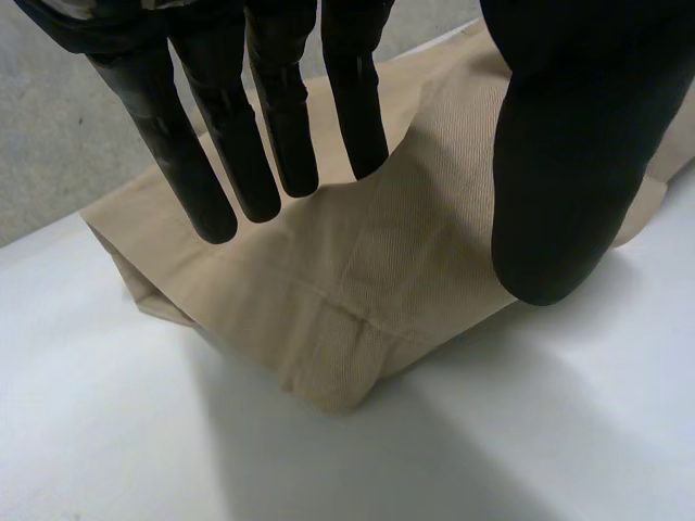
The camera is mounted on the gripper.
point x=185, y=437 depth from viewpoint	28 cm
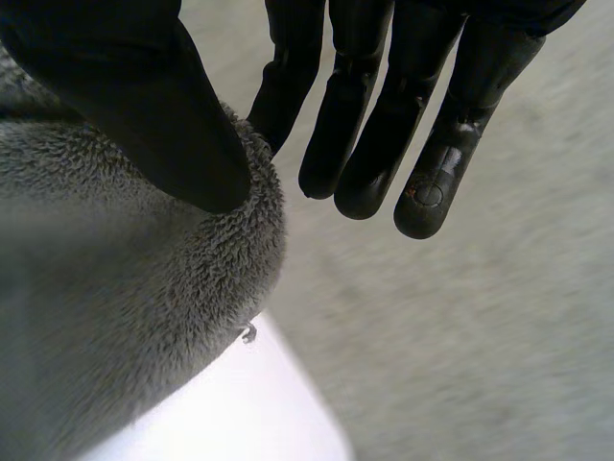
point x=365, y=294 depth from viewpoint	68 cm
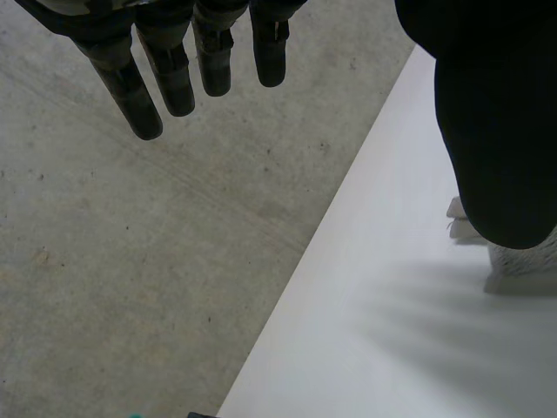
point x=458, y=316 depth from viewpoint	24 cm
